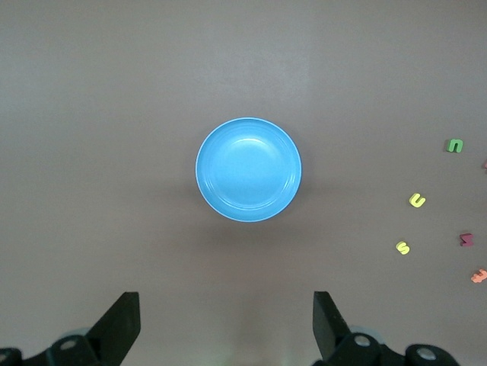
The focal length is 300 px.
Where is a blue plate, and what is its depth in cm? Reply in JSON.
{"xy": [247, 160], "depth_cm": 56.8}
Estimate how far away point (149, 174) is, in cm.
58.3
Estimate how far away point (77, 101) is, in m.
0.558
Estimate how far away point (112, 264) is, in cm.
62.6
